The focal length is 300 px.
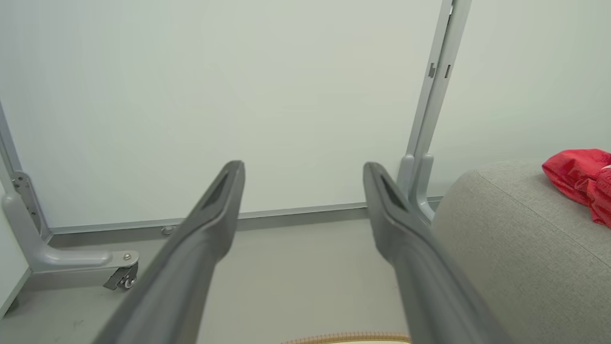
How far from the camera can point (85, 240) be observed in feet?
2.466

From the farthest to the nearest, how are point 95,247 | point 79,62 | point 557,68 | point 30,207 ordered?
point 557,68
point 95,247
point 30,207
point 79,62

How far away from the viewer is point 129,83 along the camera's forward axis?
587 millimetres

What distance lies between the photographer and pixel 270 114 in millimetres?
704

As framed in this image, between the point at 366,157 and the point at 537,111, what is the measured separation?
0.579m

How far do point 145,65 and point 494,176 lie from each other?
72.8cm

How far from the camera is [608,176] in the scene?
0.417 m

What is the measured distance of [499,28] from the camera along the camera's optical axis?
29.66 inches

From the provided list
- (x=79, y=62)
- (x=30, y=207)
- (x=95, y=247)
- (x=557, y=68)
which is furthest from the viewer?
(x=557, y=68)

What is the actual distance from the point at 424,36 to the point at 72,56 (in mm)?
768

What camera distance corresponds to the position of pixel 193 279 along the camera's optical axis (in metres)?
0.067

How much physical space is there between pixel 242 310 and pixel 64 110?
56.1 cm

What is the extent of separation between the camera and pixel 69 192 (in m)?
0.661

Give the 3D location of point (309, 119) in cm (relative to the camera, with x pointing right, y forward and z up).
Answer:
(1.1, 73.7, 13.0)

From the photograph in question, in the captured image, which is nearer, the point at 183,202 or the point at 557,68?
the point at 183,202

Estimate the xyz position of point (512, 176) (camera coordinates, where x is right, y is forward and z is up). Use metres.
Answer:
(0.392, 0.571, -0.008)

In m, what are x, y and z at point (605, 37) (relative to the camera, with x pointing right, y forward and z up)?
(0.903, 0.854, 0.403)

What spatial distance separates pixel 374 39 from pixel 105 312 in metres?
0.839

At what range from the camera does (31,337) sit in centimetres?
54.7

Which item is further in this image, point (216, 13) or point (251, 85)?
point (251, 85)

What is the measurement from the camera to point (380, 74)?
730mm

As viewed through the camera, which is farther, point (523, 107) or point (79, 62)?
point (523, 107)

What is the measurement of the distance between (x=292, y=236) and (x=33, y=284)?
2.046 ft
